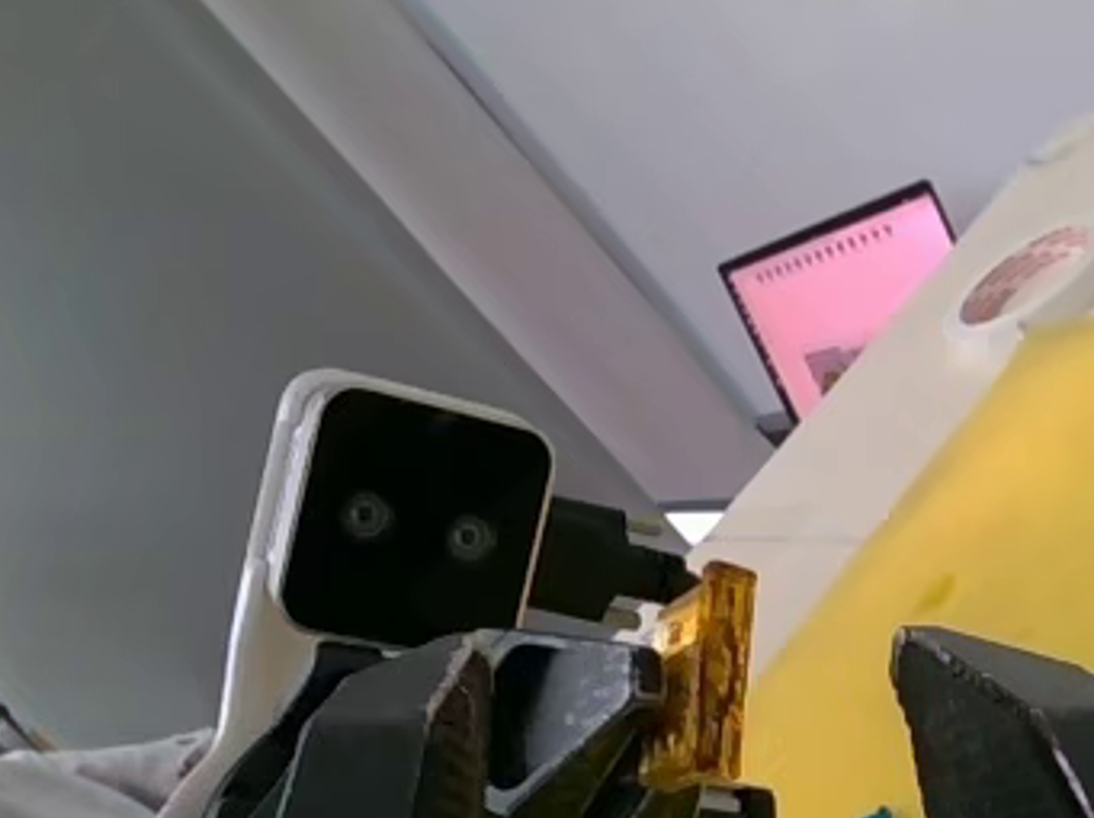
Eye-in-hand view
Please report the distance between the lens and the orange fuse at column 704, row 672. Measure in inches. About 4.4 in from the camera.
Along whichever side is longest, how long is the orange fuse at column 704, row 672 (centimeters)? Looks like 1.9 cm.
